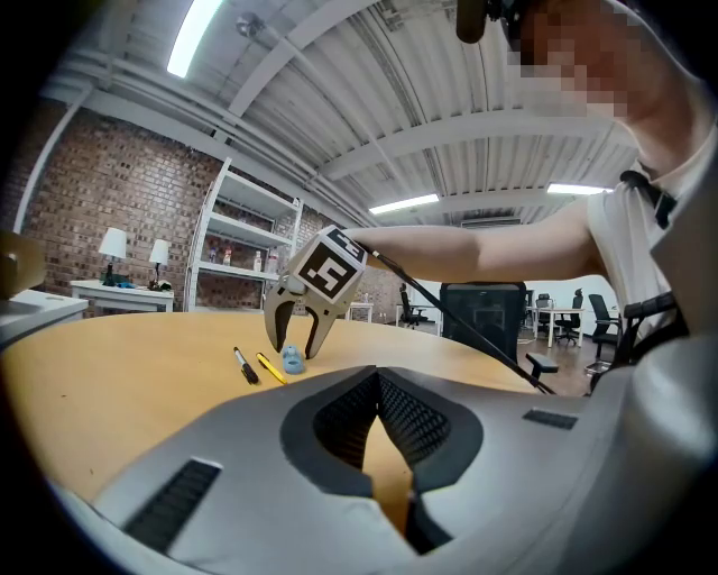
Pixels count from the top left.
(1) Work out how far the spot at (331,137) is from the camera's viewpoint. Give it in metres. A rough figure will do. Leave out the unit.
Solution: 1.83
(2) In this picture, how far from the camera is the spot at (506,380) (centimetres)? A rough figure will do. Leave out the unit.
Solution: 20
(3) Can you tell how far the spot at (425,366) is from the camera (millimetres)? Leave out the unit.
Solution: 288
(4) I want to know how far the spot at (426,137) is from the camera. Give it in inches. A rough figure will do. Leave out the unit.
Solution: 61
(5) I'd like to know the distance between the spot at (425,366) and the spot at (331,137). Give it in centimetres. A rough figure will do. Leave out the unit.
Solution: 266
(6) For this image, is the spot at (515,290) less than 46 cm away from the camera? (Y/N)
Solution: N.
